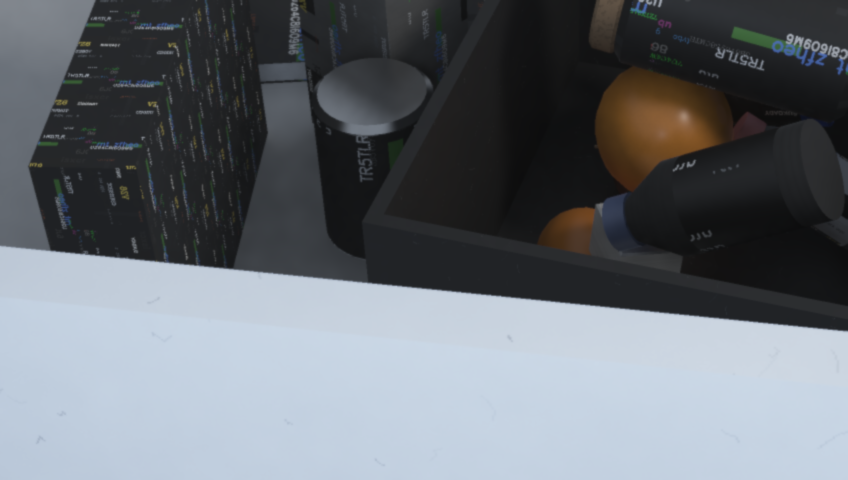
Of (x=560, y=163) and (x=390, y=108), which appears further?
(x=560, y=163)

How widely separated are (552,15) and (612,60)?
0.105 meters

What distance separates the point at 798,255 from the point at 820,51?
180mm

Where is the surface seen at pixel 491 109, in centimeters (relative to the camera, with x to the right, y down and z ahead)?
(4.0, -7.7, 104.4)

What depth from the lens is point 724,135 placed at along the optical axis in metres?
1.028

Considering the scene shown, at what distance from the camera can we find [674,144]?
1010 mm

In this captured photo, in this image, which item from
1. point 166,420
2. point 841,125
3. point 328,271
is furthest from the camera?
point 841,125

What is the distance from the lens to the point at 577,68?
4.066 feet

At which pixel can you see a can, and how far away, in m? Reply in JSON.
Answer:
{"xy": [362, 137], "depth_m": 1.035}

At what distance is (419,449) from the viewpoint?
503 millimetres

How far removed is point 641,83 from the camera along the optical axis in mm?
1022

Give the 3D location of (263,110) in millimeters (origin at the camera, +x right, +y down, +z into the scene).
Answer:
(-108, -87, 1190)

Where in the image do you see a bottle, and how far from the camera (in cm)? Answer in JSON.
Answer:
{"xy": [731, 193], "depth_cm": 89.8}

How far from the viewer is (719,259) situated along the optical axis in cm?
108.9

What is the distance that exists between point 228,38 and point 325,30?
0.270ft

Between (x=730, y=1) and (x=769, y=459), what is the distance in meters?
0.518

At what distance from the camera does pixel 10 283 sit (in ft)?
1.632

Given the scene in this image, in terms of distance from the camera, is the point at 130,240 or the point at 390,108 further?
the point at 390,108

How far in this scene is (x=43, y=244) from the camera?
44.74 inches
